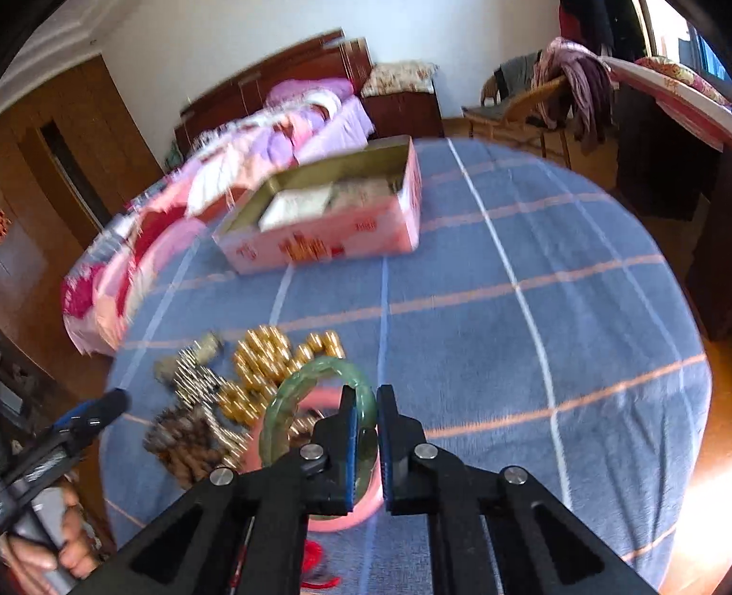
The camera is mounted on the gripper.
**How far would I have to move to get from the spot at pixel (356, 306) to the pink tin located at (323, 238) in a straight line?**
6.9 centimeters

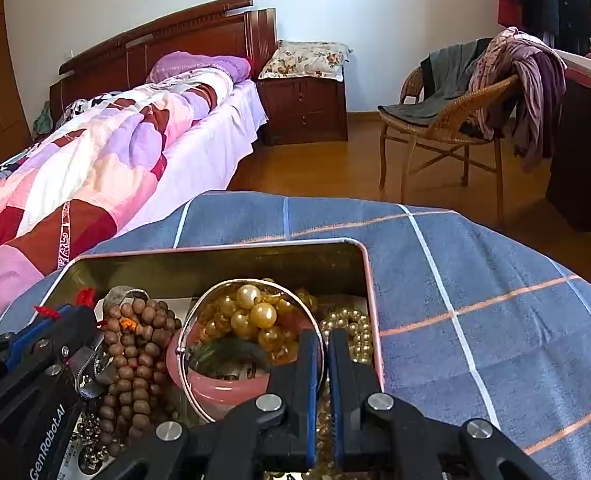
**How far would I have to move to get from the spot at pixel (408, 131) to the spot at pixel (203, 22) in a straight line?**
167.0 centimeters

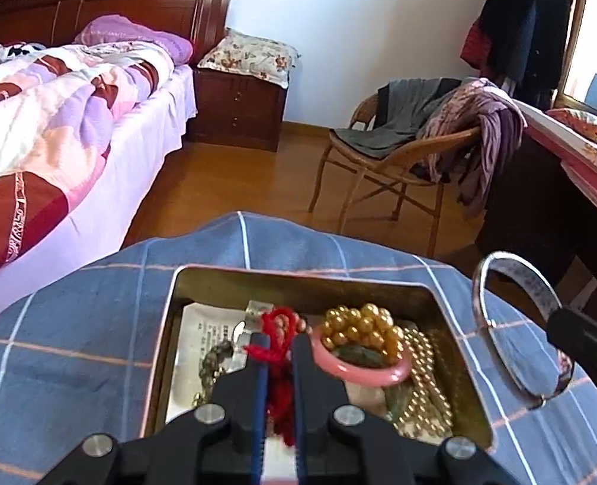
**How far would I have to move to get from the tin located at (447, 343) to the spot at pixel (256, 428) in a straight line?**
20.6 centimeters

